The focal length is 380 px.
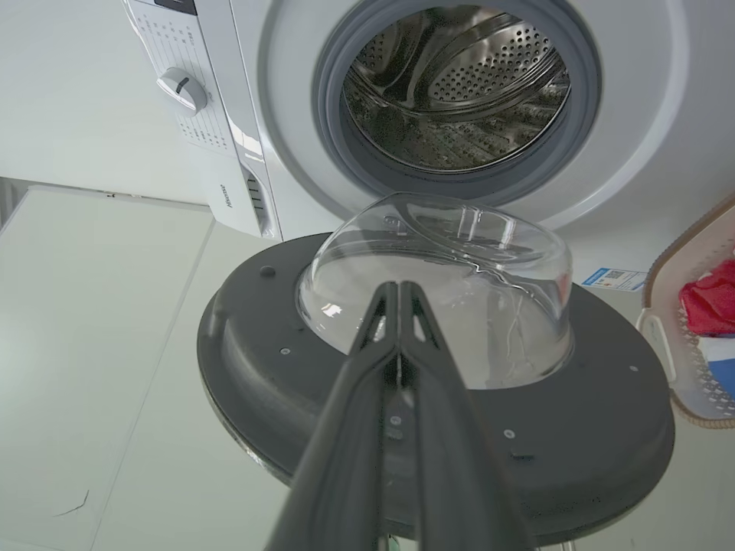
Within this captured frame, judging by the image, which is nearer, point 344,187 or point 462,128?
point 344,187

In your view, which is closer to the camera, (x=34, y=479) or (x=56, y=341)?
(x=34, y=479)

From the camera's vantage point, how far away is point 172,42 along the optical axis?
1.370 feet

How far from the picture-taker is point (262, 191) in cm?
61.7

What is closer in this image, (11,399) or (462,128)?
(462,128)

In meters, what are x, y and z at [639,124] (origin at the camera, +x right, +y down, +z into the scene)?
(0.320, -0.178, 0.416)

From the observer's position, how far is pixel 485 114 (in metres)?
0.80

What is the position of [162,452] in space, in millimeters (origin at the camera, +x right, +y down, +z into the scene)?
(-573, 496, 1082)

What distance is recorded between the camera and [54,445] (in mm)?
1104

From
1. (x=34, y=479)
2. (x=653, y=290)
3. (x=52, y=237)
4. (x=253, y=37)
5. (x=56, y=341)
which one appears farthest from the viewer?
(x=52, y=237)

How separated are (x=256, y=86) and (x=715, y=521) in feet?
2.88

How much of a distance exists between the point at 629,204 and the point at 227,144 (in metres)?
0.57

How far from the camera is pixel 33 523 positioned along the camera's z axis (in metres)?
1.00

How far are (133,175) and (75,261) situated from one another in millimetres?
394

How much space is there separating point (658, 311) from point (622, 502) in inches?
15.28

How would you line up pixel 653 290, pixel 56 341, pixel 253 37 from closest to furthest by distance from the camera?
pixel 253 37, pixel 653 290, pixel 56 341

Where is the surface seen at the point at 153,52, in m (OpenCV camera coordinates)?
(-0.244, -0.255, 0.436)

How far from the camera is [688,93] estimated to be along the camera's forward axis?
36.0cm

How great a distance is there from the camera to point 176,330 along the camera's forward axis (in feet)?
4.26

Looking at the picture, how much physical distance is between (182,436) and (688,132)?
1.30 metres

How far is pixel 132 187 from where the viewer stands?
1631mm

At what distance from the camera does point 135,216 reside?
1.61 m

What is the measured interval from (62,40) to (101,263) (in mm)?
744
